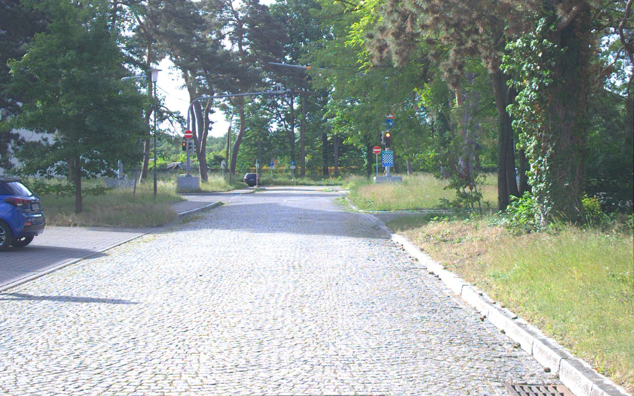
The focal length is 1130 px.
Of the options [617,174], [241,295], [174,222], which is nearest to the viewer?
[241,295]

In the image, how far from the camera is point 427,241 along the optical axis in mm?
21736

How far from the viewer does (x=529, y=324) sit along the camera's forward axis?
1078cm

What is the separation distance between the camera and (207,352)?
939cm

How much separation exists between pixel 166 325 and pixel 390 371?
2.95 metres

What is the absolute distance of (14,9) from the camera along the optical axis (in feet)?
137

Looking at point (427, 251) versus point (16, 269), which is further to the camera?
point (427, 251)

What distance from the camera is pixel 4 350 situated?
973 centimetres

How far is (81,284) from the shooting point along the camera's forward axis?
603 inches

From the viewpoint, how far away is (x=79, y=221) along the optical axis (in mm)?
31795

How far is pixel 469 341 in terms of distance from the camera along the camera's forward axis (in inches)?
403

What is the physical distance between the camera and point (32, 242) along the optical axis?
76.9 feet

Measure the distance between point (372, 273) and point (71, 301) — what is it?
502 cm

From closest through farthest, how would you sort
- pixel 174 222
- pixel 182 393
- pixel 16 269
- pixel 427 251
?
pixel 182 393 → pixel 16 269 → pixel 427 251 → pixel 174 222

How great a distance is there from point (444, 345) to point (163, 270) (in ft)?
26.4

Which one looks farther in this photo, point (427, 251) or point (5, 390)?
point (427, 251)

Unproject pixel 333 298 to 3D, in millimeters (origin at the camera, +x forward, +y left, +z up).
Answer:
(13297, -215, -1221)

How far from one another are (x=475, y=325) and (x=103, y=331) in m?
3.73

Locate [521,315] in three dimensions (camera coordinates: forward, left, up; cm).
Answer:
(1142, -209, -122)

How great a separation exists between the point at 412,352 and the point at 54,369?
117 inches

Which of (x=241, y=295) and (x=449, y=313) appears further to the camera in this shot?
(x=241, y=295)

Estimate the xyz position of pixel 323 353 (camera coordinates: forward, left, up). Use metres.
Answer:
(9.48, -0.07, -1.33)

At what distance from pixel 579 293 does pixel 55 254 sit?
496 inches
